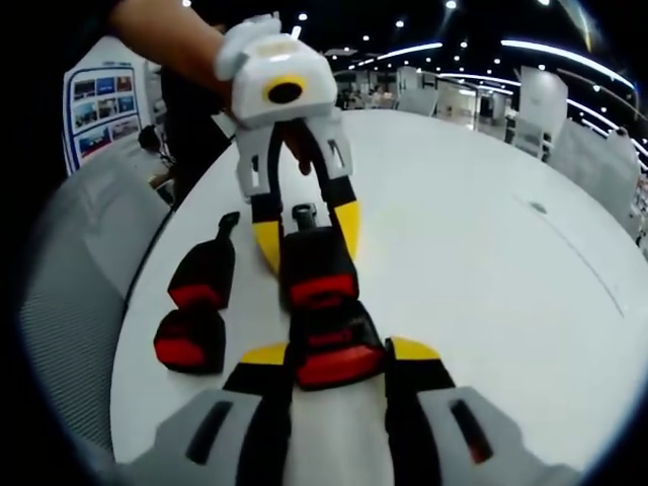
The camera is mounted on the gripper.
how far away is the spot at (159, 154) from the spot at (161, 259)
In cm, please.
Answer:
~109.2 cm
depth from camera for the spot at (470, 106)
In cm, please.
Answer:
~395.2 cm
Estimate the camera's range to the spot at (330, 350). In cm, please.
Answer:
~9.8 cm
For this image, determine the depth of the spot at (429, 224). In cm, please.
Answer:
~21.8 cm
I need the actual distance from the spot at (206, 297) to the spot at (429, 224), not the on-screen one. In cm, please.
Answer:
~22.7 cm
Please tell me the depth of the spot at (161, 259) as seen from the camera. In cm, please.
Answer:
~21.4 cm
